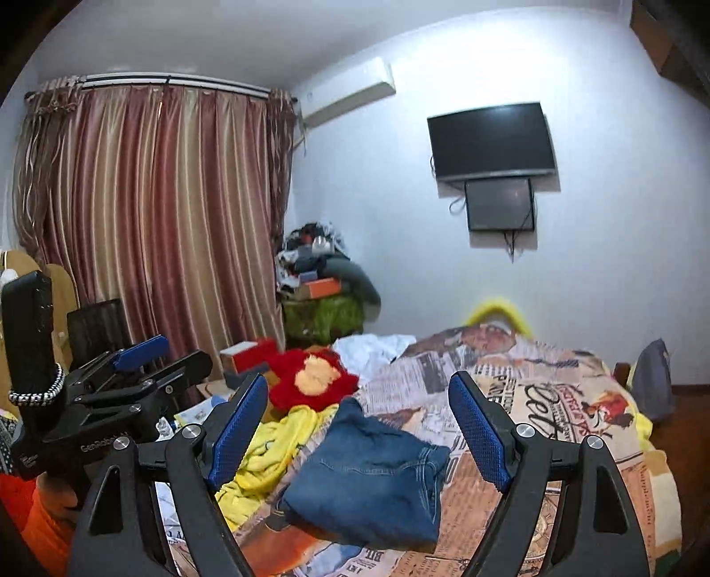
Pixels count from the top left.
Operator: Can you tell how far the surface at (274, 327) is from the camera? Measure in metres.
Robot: ~1.956 m
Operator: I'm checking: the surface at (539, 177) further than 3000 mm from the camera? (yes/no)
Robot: no
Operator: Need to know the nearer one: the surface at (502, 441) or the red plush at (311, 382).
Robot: the surface at (502, 441)
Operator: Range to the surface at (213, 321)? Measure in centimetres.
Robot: ~165.1 cm
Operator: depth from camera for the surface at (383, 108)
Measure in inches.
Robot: ~64.0 in
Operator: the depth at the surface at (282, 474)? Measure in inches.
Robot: ~18.3 in
